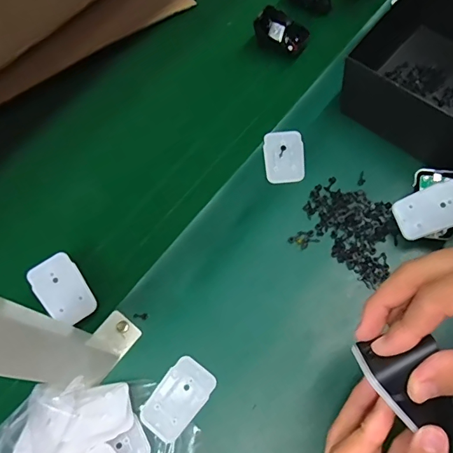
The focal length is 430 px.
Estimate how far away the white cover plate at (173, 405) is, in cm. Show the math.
Edges: (203, 367), (151, 432)
Actual size ≈ 7.6 cm
Size in the image = √((203 − 151)² + (432 − 367)²) = 83 px
Depth = focal length × actual size ÷ size in the image = 430 × 7.6 ÷ 83 = 39.4 cm
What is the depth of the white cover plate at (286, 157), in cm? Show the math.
Edges: (283, 131), (283, 183)
Actual size ≈ 6.0 cm
Size in the image = 183 − 131 = 52 px
Depth = focal length × actual size ÷ size in the image = 430 × 6.0 ÷ 52 = 49.6 cm
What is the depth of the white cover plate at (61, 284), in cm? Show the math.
Edges: (43, 261), (80, 320)
Actual size ≈ 6.9 cm
Size in the image = √((80 − 43)² + (320 − 261)²) = 70 px
Depth = focal length × actual size ÷ size in the image = 430 × 6.9 ÷ 70 = 42.4 cm
